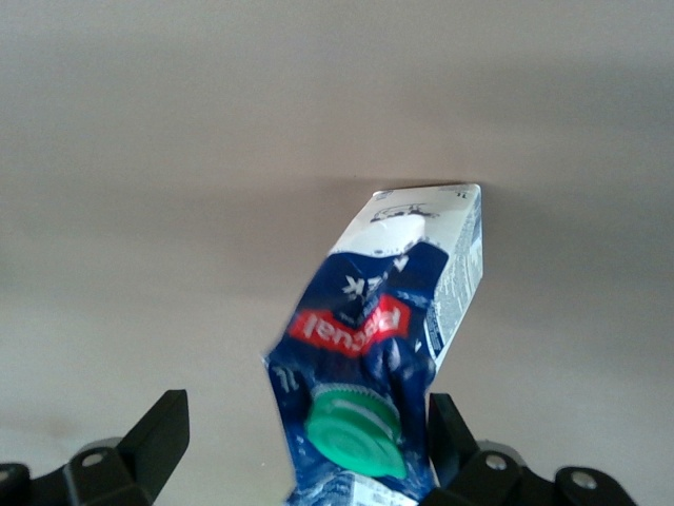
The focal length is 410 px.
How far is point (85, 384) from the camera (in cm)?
47.3
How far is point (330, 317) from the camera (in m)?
0.161
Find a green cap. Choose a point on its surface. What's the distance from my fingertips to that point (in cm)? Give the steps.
Where the fingertips would meet: at (312, 403), depth ≈ 16.4 cm
Green cap: at (352, 424), depth ≈ 14.1 cm
Forward = object depth - fingertip depth = 14.1 - 16.4 = -2.3 cm
Right of the fingertips ≈ 1.5 cm
Down from the fingertips ≈ -0.1 cm
Total distance = √(forward² + right² + down²) = √((-2.3)² + 1.5² + (-0.1)²) = 2.7 cm
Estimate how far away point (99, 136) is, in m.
0.301
